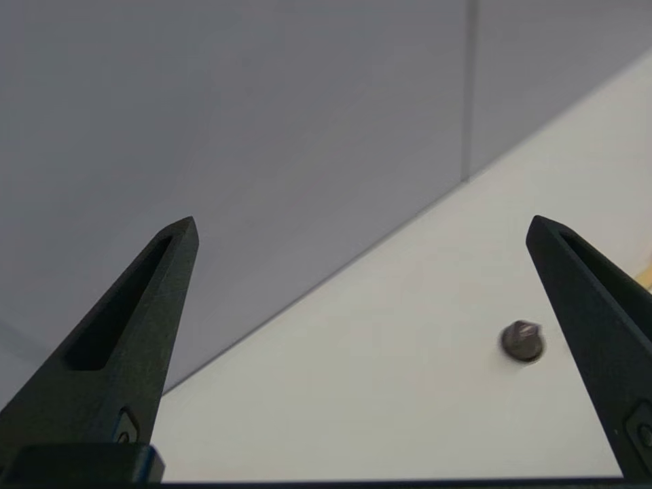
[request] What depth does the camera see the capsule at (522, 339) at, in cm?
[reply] 35.1
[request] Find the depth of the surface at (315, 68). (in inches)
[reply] 12.4
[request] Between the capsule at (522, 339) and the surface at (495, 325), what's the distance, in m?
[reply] 0.040
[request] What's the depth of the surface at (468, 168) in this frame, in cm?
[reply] 48.9
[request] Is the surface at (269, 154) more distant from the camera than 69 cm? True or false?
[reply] false
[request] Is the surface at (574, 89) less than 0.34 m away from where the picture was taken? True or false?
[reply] false
